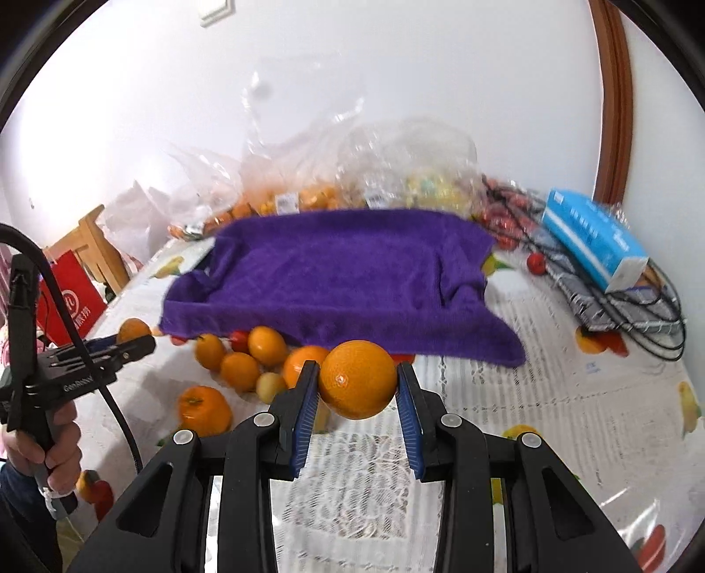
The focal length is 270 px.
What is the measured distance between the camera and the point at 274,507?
0.444ft

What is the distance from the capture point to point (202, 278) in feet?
1.013

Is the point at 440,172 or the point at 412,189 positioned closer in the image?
the point at 440,172

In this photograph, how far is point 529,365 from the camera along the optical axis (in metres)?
0.197

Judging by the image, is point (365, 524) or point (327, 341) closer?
point (365, 524)

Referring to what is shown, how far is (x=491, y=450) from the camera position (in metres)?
0.064

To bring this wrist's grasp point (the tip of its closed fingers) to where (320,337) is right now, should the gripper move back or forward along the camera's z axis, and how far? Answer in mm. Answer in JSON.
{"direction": "forward", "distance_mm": 104}

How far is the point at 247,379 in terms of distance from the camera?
0.201 meters

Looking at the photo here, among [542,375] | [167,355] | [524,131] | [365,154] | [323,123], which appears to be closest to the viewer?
[542,375]

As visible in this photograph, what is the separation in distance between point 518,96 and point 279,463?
0.599 metres

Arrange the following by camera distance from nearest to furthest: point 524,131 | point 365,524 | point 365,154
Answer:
point 365,524 < point 365,154 < point 524,131

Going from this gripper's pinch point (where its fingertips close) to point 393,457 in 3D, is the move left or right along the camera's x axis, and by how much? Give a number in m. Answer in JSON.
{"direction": "right", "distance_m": 0.023}

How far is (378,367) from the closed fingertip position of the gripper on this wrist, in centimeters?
2.6

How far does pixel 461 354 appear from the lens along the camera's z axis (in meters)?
0.213

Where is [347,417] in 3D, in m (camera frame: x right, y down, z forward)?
(-0.004, 0.049, 0.107)

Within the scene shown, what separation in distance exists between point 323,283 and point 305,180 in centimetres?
21.3

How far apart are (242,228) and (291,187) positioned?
0.362ft

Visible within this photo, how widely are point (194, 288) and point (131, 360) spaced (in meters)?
0.150

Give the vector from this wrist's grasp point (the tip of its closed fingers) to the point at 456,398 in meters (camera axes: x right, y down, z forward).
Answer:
(0.074, 0.039, 0.059)

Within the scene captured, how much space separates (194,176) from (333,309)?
0.368 m

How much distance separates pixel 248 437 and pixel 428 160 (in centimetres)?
34.6

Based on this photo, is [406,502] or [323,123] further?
[323,123]

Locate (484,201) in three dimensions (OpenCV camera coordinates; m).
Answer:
(0.177, -0.138, 0.334)

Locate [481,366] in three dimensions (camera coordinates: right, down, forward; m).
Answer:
(0.103, 0.055, 0.206)

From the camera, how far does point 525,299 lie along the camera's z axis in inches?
9.93

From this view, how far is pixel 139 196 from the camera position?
0.475 meters

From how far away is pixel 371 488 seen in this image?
145 millimetres
